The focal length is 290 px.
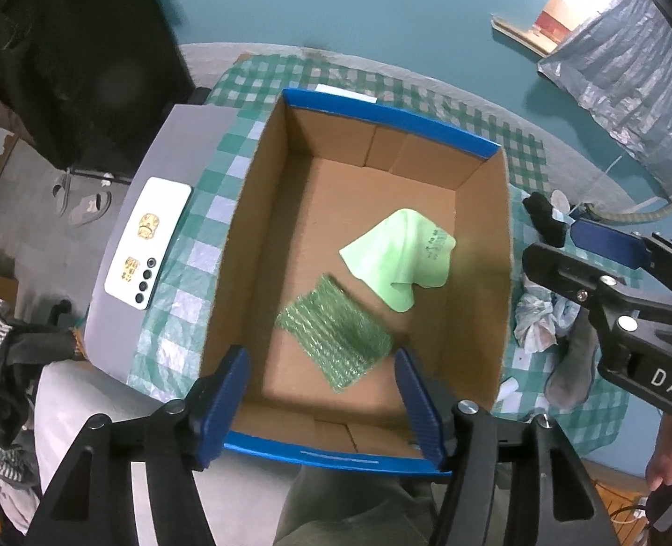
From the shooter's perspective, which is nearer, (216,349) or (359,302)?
(216,349)

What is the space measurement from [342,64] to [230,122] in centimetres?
66.9

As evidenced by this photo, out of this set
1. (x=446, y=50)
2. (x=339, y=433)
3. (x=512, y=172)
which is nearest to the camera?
(x=339, y=433)

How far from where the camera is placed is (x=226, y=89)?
72.8 cm

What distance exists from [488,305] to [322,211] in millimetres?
205

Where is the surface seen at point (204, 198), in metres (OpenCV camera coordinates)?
(-0.158, -0.091, 0.314)

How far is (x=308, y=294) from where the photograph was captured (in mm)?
302

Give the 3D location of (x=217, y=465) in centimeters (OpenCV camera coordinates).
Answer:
(-25.8, 43.0, 49.3)

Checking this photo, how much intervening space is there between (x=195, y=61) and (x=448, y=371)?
1271mm

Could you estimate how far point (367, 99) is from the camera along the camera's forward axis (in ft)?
2.52

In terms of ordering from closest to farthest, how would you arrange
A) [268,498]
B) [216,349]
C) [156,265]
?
1. [216,349]
2. [156,265]
3. [268,498]

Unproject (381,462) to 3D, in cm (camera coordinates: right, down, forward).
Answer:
(3.7, 14.5, 18.3)

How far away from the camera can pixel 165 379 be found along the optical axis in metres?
0.27

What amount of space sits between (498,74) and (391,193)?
29.35 inches

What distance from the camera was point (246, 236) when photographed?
243mm

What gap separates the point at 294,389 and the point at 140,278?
0.729 ft

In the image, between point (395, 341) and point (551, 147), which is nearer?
point (395, 341)

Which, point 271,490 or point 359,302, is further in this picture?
point 271,490

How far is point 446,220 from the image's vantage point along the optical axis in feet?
1.10

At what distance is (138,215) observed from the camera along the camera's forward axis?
29.5cm

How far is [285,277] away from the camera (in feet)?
1.00

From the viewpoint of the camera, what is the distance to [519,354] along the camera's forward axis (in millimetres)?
317

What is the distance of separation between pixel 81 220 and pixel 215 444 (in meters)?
1.50
